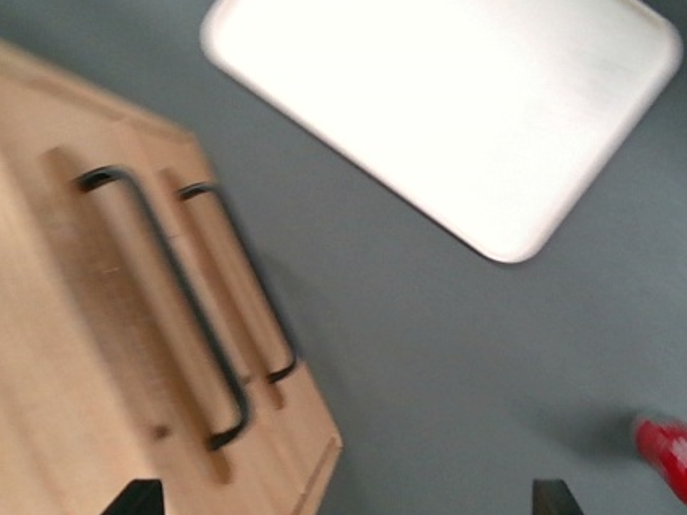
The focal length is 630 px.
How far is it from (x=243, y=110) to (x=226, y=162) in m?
0.054

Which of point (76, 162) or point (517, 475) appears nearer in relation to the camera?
point (76, 162)

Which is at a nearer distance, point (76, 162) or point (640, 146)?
point (76, 162)

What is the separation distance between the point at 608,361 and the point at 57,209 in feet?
1.630

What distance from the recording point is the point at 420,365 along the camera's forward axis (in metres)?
0.613

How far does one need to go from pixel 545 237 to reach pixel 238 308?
296 millimetres

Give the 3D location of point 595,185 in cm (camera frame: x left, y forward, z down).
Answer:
(-24.0, 58.3, -6.9)

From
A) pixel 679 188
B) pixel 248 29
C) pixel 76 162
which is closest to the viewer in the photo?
pixel 76 162

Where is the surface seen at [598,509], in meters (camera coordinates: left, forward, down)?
(-0.252, 0.594, 0.250)

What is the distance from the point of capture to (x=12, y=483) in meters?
0.302

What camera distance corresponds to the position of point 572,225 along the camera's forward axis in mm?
588

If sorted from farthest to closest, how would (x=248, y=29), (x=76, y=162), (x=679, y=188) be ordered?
1. (x=248, y=29)
2. (x=679, y=188)
3. (x=76, y=162)

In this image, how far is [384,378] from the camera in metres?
0.619

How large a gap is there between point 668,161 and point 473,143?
0.602ft

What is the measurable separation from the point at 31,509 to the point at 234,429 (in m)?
0.104

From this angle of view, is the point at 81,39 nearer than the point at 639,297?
No

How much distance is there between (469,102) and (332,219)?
17.2 centimetres

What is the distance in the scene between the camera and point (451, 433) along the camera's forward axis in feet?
2.006

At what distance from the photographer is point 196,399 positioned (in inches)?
14.21

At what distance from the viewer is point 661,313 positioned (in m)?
0.579

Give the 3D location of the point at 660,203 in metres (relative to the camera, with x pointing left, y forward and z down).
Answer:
(-0.300, 0.575, -0.052)

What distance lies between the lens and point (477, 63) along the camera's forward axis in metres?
0.593

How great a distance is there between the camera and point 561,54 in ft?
1.909
